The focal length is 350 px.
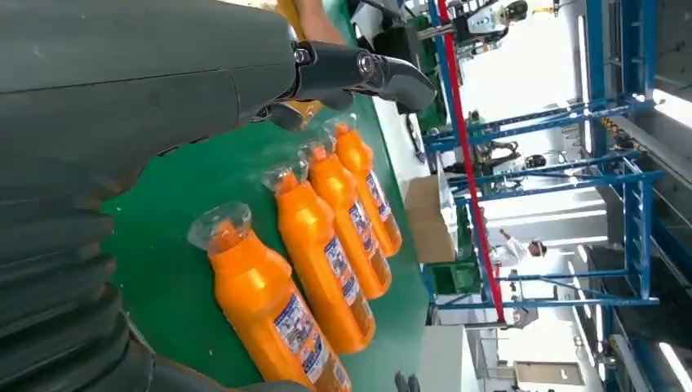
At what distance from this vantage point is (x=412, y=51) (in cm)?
101.0

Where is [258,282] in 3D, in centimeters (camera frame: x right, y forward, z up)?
(-9.9, 36.3, -8.4)

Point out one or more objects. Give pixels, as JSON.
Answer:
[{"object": "clear caps", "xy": [220, 226]}]

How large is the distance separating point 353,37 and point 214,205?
64.3cm

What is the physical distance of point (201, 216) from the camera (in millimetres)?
374

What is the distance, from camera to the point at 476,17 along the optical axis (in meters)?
3.076

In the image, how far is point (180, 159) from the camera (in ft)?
1.202

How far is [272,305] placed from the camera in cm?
37.0

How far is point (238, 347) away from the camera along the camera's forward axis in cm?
40.2

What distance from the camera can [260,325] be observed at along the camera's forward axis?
366 millimetres

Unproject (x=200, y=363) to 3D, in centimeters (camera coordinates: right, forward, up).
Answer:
(-15.6, 35.3, -16.4)

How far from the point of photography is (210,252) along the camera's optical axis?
0.361m
